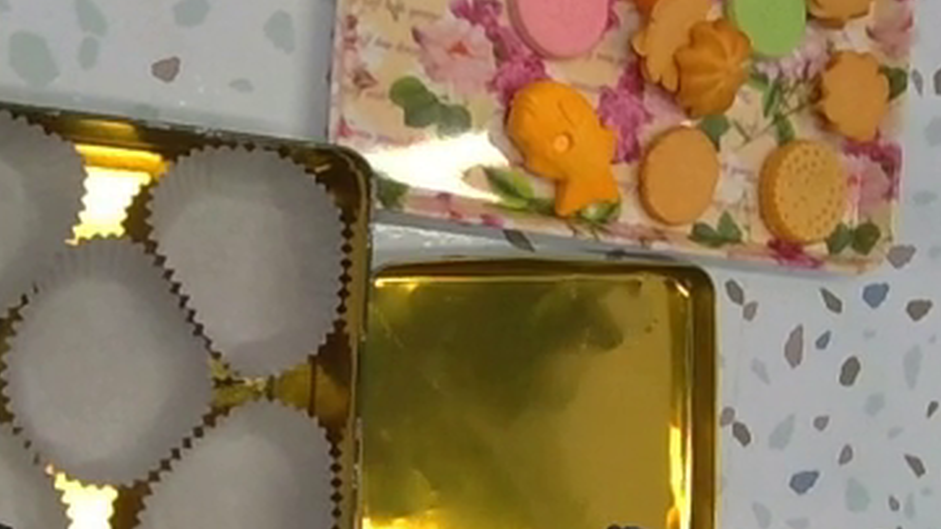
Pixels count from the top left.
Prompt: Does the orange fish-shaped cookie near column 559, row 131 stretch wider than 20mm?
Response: yes

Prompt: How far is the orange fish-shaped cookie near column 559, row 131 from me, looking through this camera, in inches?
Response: 16.1in

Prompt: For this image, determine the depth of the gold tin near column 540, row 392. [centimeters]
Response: 43.4cm

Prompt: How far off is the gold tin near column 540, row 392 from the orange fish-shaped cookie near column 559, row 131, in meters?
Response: 0.108m

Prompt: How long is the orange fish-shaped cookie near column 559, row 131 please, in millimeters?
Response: 59mm

